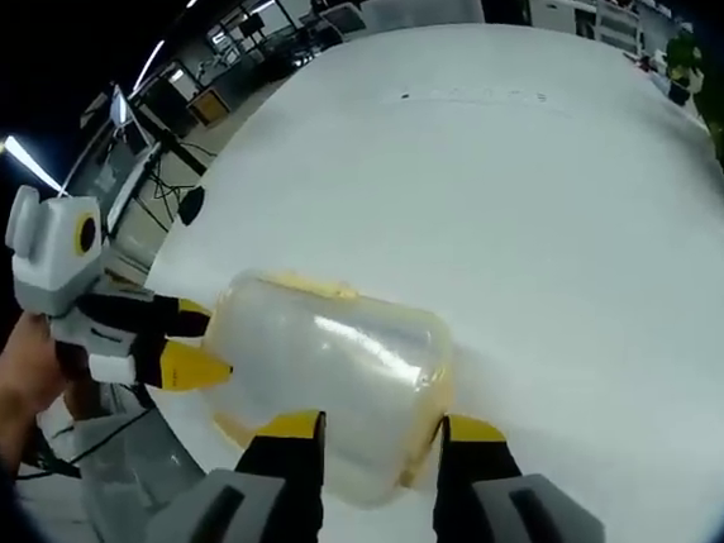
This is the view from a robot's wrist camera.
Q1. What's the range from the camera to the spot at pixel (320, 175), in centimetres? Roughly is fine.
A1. Roughly 33 cm.

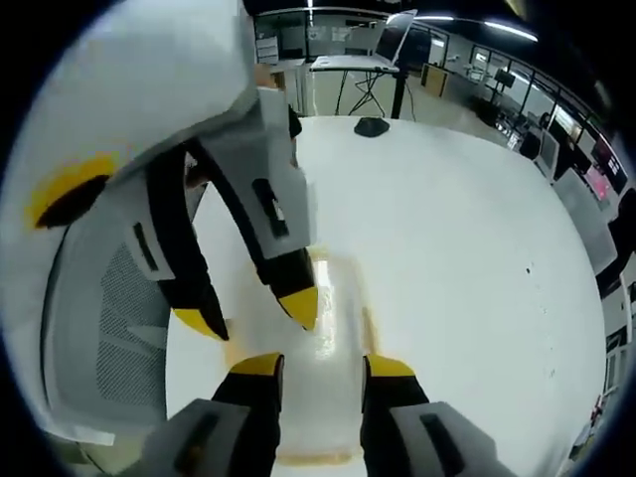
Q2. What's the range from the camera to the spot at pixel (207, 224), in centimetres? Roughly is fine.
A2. Roughly 30 cm.

